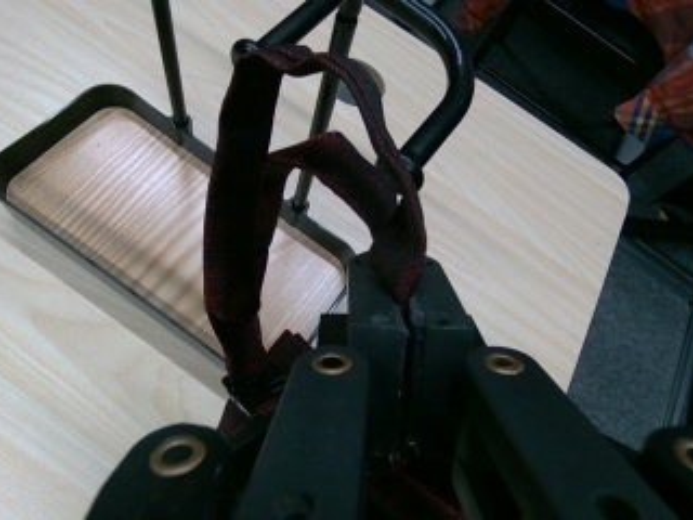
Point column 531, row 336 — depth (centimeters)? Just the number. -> 33.0
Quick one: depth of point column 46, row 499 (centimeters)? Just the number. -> 22.8
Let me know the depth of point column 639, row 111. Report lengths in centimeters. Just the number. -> 84.6
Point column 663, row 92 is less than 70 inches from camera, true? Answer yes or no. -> yes
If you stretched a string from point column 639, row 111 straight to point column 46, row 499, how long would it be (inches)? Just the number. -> 39.2
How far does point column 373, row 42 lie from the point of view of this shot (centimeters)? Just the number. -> 40.1
